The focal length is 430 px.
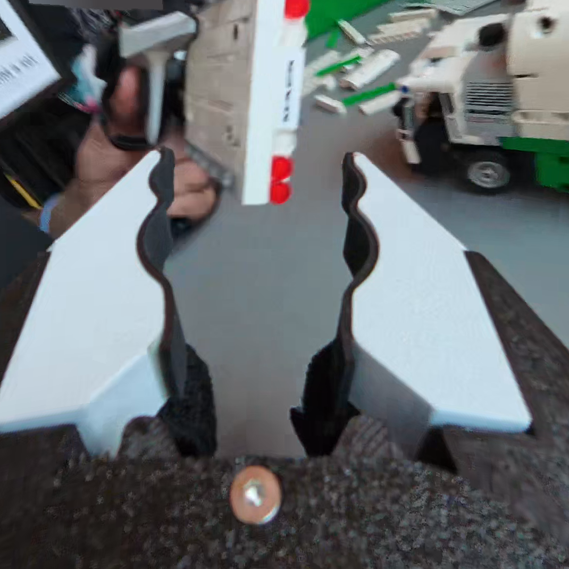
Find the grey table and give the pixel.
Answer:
[529, 292]

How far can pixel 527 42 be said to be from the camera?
0.545ft

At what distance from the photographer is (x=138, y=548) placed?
5.1cm

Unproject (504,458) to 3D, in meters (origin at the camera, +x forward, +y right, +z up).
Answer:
(0.064, 0.029, -0.022)

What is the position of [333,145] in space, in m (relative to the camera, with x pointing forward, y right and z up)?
(0.337, 0.039, 0.116)

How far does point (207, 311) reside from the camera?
27.3 cm

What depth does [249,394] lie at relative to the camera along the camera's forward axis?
22.5cm

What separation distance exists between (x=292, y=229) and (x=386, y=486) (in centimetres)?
24.2

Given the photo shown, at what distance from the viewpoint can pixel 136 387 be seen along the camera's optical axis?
7.1 centimetres

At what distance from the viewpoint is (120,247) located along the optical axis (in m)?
0.090

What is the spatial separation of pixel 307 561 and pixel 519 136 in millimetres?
210

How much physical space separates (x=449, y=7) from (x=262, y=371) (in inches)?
16.33

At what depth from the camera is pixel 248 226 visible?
0.313 metres

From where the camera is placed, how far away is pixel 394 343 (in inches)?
2.99
